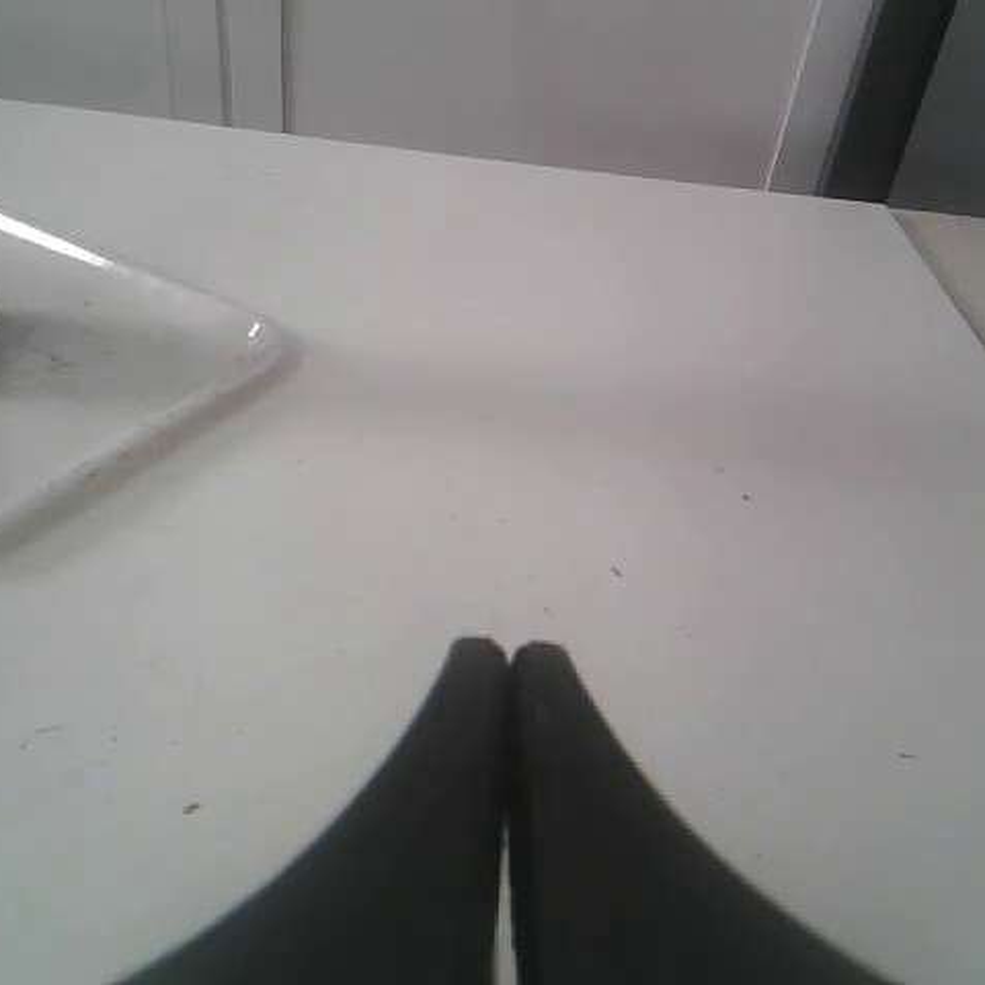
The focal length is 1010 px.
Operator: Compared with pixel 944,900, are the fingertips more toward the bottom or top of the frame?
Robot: Top.
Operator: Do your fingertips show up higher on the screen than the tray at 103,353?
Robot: No.
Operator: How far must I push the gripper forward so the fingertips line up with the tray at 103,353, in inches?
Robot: 13.1 inches.
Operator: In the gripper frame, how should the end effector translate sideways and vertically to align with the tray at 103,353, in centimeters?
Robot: Left by 17.3 centimeters, down by 4.4 centimeters.
